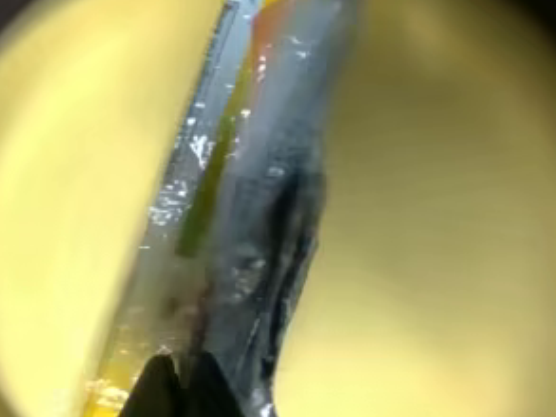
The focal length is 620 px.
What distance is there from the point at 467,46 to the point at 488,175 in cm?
3.6

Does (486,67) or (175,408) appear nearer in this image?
(175,408)

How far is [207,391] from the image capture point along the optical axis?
0.08 m

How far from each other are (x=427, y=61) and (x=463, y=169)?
32 mm

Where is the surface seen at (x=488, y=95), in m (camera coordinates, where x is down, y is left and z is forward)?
(-0.031, -0.056, 0.177)

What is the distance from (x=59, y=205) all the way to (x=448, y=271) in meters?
0.12

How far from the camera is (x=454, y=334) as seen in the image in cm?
18.6

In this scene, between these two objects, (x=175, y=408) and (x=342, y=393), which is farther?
(x=342, y=393)

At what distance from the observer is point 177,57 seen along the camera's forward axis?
0.18 m

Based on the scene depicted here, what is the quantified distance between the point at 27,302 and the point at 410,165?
121mm

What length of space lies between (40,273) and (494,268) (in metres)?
0.13

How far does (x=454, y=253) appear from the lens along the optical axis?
0.19m

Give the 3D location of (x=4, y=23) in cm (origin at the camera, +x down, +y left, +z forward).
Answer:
(-6.0, 8.8, 18.5)

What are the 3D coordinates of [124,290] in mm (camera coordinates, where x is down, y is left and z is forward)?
(25, 47, 183)

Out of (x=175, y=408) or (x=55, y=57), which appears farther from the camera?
(x=55, y=57)

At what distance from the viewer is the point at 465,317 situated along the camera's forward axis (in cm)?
18.6

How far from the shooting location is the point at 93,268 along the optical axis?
0.18 metres

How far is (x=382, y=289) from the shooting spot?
7.38 inches

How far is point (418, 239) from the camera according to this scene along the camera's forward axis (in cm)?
18.7

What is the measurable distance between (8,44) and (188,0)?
2.15 inches

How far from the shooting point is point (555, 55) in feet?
0.64
